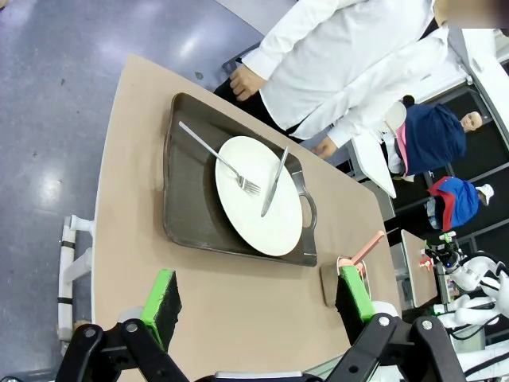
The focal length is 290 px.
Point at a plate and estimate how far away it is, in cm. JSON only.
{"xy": [273, 234], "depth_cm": 56.5}
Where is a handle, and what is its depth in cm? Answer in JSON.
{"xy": [188, 130], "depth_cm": 49.1}
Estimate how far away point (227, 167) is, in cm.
53.6
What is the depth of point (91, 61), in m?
1.301
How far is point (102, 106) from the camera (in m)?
1.292
